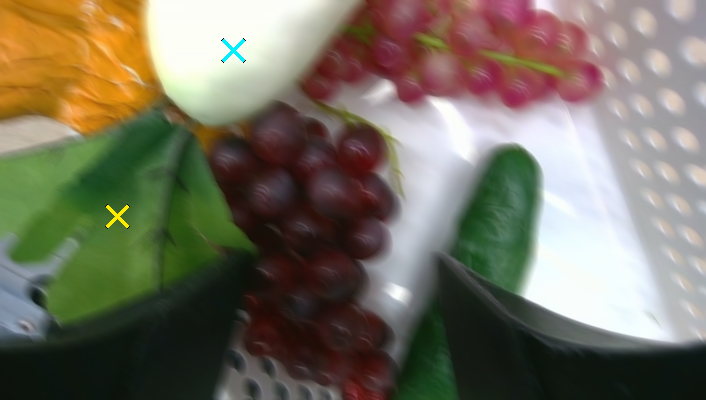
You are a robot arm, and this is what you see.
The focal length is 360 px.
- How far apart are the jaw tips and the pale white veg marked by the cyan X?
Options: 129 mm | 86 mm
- 86 mm
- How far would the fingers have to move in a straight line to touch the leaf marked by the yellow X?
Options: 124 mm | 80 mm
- 80 mm
